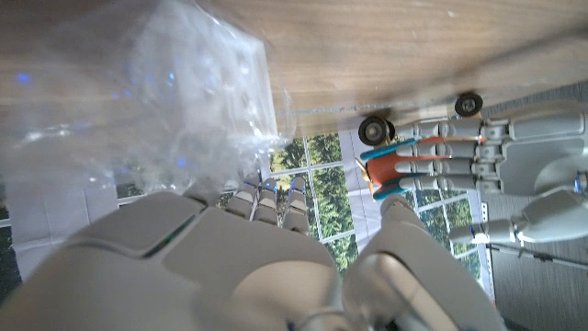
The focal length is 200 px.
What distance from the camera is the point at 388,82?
0.780 ft

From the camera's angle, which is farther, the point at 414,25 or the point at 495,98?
the point at 495,98

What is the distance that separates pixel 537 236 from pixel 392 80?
0.215 meters

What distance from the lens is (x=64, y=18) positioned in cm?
8.3

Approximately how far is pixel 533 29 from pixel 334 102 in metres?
0.182

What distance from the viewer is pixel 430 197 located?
75.3 cm

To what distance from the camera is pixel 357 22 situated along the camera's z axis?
119 mm

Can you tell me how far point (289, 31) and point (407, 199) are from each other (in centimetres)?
73.7

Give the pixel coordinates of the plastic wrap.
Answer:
(138, 119)

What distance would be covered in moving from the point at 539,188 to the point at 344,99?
22.4 cm

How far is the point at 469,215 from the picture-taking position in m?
0.810

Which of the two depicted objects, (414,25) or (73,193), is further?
(73,193)

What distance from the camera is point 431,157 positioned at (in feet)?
0.974

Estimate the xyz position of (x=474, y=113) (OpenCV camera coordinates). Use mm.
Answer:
(325, -100, 374)

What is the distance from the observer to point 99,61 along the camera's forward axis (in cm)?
11.0

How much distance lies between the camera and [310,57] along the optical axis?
0.149 meters

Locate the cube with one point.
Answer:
(198, 78)

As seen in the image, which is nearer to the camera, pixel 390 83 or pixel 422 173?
pixel 390 83

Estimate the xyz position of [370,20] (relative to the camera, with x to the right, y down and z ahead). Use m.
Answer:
(0.043, -0.082, 0.120)
